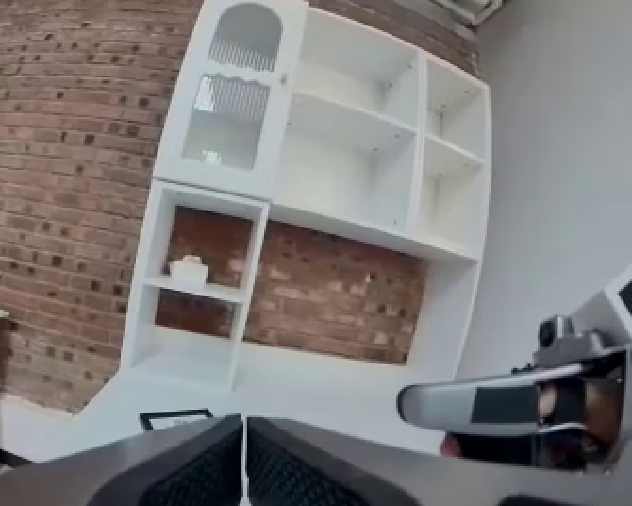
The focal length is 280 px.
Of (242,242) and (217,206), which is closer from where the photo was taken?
(217,206)

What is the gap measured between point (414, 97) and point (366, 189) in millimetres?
355

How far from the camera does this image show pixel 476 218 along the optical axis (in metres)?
0.964

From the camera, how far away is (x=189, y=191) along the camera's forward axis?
645 millimetres

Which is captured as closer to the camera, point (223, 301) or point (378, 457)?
point (378, 457)

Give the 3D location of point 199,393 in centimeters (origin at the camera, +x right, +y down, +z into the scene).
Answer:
(-27.5, 35.0, 60.8)

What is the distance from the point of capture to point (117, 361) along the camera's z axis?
825 mm

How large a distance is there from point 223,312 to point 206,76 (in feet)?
2.489

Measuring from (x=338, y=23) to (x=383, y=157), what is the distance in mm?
477

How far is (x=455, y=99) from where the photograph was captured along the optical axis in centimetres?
108.1

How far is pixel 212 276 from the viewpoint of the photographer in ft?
3.125

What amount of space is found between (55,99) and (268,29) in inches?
34.06

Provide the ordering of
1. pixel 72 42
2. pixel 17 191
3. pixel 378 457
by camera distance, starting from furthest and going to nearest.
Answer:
pixel 72 42 → pixel 17 191 → pixel 378 457

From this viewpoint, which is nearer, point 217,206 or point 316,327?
point 217,206

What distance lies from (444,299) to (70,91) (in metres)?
1.633

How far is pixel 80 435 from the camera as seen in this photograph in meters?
0.308

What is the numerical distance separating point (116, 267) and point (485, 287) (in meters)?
1.450

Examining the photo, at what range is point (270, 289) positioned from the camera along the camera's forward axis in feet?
3.355

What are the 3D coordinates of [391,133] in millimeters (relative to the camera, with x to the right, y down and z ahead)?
(247, -375, 893)

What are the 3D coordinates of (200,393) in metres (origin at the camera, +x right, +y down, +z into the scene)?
(-0.272, 0.351, 0.612)

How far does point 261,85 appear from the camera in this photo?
70.0cm

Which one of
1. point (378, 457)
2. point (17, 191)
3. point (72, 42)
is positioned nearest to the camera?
point (378, 457)

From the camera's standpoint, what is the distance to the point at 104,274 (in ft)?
2.691
